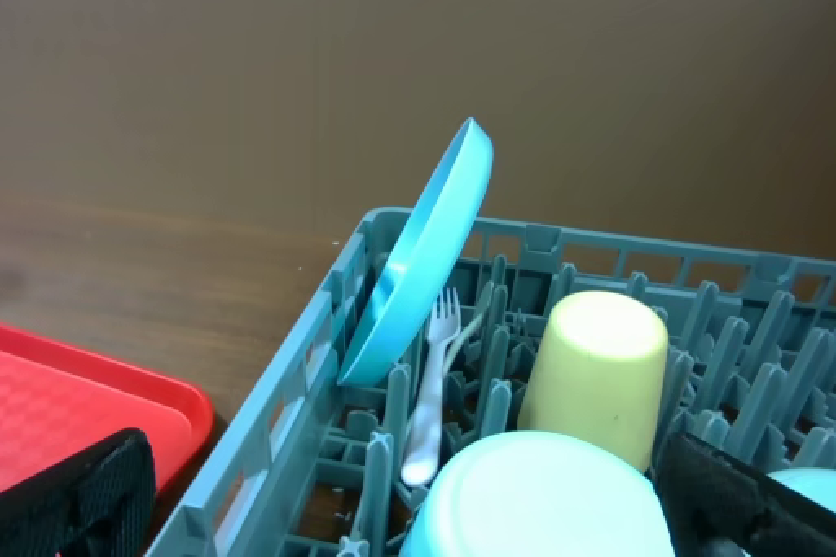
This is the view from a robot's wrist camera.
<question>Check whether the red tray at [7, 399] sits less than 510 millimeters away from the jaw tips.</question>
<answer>Yes</answer>
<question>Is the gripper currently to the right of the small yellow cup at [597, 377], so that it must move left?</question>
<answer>No</answer>
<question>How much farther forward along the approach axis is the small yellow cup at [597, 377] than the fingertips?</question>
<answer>132 millimeters</answer>
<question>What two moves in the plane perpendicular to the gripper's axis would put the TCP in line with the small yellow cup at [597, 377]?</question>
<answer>89 millimeters right, 81 millimeters down</answer>
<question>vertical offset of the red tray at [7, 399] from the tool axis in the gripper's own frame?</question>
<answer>161 millimeters down</answer>
